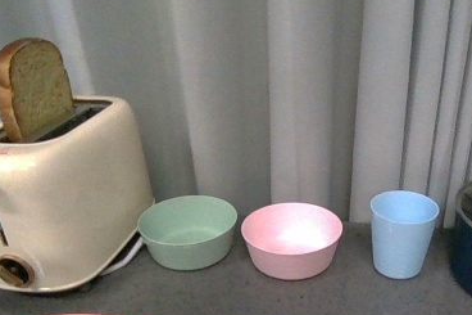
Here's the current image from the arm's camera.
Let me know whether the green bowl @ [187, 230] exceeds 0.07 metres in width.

yep

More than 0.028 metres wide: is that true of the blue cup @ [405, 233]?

yep

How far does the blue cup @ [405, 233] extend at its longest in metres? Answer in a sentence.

I'd put the blue cup @ [405, 233] at 0.103 metres.

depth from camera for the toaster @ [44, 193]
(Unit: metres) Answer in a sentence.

It's 0.478 metres away.

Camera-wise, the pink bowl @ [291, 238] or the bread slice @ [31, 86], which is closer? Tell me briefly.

Going with the bread slice.

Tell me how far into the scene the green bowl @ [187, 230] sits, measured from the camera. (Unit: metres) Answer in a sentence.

I'd estimate 0.649 metres.

